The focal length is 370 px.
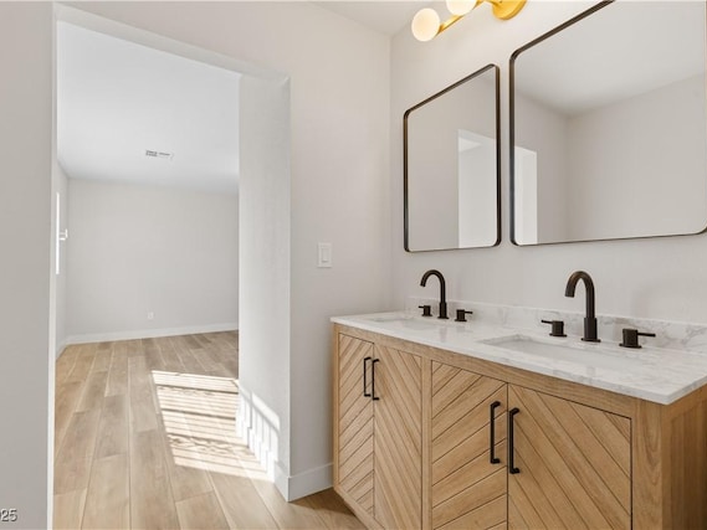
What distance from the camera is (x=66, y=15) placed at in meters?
1.36

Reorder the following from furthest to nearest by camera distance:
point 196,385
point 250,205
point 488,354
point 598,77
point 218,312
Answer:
point 218,312
point 196,385
point 250,205
point 598,77
point 488,354

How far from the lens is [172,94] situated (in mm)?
2879

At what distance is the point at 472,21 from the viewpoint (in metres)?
1.77

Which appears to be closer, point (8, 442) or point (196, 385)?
point (8, 442)

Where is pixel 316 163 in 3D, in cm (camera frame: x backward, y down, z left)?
(-194, -54, 20)

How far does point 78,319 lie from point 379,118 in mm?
5697

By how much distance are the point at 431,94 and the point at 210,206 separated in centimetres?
558

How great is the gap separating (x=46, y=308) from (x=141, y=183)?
5.38 meters

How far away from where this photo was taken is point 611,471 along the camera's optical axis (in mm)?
859

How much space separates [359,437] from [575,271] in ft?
3.78

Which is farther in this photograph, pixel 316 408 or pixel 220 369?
pixel 220 369

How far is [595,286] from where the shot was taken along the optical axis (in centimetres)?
134

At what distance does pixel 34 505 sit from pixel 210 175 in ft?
16.0

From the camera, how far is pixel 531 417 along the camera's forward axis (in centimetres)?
102

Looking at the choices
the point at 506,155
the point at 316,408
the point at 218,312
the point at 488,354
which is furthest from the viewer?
the point at 218,312

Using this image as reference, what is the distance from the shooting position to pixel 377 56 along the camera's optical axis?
219 centimetres

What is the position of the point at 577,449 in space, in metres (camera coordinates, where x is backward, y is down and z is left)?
(-0.92, 0.46, -0.55)

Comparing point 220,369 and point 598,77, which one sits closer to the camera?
point 598,77

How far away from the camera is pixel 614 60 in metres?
1.31

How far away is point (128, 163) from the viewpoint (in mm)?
4759

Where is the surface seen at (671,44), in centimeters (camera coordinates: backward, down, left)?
(-118, -69, -99)

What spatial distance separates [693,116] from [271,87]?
1828mm
